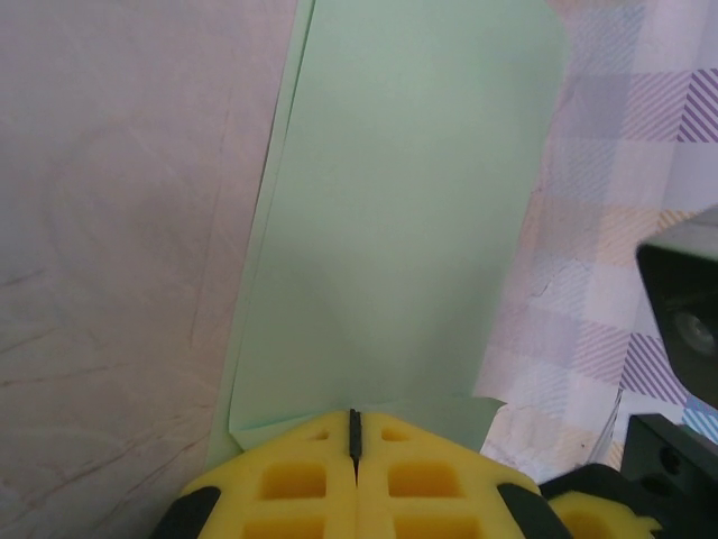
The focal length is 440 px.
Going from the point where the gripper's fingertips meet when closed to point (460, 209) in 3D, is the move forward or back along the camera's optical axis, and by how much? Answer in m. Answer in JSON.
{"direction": "forward", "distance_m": 0.025}

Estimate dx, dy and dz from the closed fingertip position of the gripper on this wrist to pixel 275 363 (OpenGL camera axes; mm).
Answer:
(-14, 19, 17)

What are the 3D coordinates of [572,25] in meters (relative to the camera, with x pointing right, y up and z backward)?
(0.080, 0.089, -0.157)

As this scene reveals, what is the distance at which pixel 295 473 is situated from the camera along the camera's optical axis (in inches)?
2.80

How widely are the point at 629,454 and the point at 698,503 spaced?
2.4 cm

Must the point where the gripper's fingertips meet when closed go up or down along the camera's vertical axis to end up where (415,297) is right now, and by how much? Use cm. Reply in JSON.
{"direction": "up", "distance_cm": 2.9}

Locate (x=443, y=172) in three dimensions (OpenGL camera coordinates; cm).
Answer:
(2.2, 2.4, -10.8)

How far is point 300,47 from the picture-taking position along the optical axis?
66 mm

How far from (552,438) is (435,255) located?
24.0 cm

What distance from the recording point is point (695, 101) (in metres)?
0.529

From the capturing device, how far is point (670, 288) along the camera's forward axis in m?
0.091

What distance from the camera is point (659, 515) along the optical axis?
9.8 centimetres

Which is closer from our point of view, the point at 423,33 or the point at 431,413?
the point at 423,33

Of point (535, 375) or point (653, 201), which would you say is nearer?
point (535, 375)

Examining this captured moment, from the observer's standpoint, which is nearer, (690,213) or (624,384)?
(690,213)

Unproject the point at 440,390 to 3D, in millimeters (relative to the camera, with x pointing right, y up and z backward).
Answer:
(26, -35, -131)

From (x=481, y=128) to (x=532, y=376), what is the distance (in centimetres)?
14.4

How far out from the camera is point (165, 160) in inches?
2.13

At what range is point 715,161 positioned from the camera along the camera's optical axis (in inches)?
20.81

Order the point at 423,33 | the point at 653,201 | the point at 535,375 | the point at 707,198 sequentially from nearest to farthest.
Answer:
1. the point at 423,33
2. the point at 535,375
3. the point at 653,201
4. the point at 707,198

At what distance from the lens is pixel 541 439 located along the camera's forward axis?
26.5cm

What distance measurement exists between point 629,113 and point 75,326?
1.047 ft

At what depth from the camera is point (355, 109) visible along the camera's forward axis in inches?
3.09

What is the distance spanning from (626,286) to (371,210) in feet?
1.444

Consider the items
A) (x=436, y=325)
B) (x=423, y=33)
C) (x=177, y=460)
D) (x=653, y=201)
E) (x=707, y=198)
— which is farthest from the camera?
(x=707, y=198)

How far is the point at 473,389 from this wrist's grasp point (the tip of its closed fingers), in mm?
74

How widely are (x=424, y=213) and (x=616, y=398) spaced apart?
62.7cm
